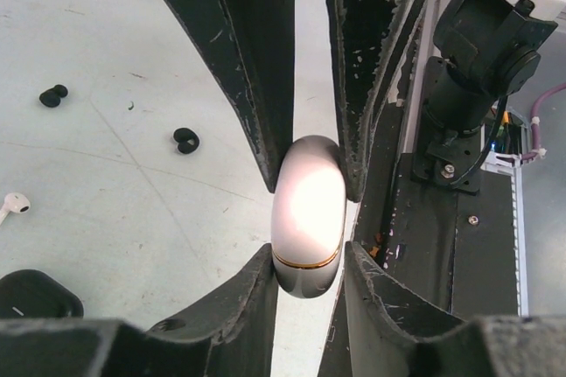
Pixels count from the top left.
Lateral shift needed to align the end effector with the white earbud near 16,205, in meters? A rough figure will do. left: 0.25 meters
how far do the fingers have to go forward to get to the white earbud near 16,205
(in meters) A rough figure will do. 0.12 meters
